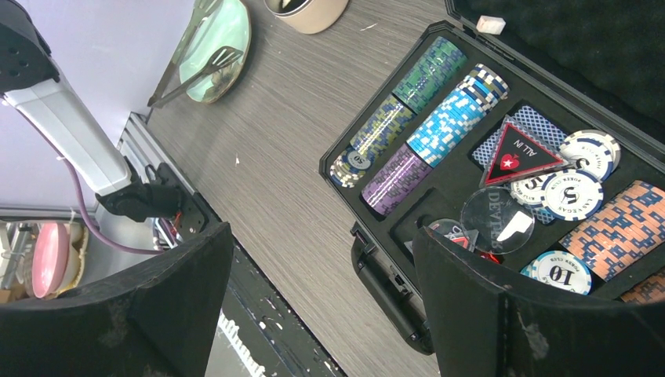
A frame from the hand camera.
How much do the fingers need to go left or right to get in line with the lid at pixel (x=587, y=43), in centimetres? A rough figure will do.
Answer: 20 to the right
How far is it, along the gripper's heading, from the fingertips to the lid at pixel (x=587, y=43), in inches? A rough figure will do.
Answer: 7
